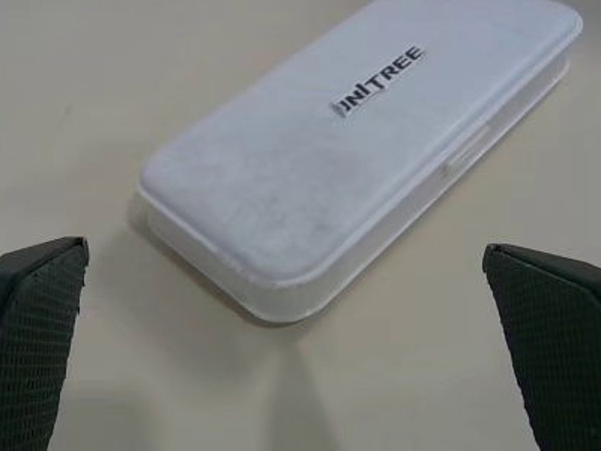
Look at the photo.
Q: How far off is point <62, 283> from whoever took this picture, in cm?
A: About 8.8 cm.
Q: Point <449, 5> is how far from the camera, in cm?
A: About 24.3 cm.
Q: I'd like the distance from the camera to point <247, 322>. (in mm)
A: About 191 mm.
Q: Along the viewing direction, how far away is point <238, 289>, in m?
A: About 0.180 m.
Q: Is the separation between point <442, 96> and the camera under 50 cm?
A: Yes.
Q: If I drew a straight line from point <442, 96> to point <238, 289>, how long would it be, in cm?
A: About 9.6 cm.
